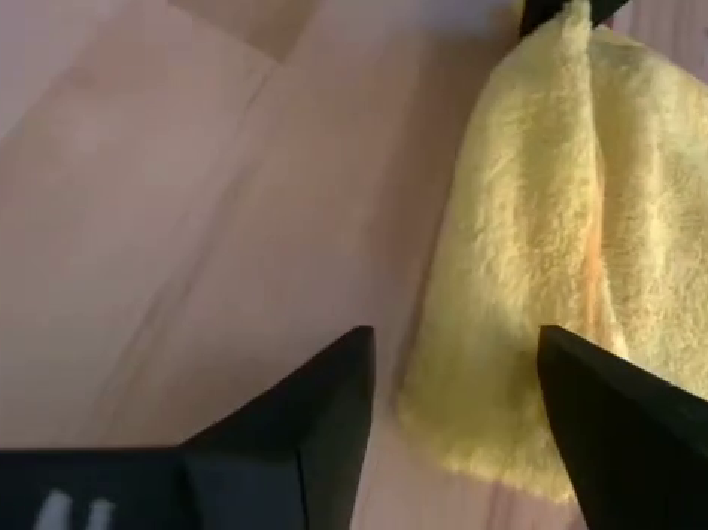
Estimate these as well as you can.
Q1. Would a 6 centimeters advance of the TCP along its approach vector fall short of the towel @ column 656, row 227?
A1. No.

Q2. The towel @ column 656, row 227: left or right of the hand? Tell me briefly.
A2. The towel @ column 656, row 227? right.

